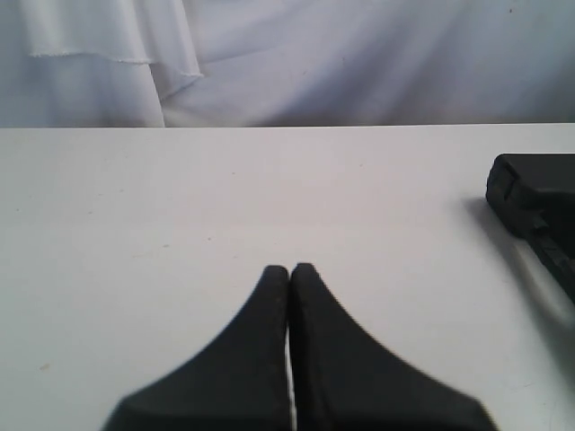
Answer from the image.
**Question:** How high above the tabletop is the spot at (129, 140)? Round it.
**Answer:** Its height is 0.00 meters.

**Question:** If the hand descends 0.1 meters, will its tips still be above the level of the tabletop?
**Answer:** Yes

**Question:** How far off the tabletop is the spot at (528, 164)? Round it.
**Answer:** It's 0.06 meters up.

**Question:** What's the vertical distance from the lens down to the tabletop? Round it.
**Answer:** It's 0.27 meters up.

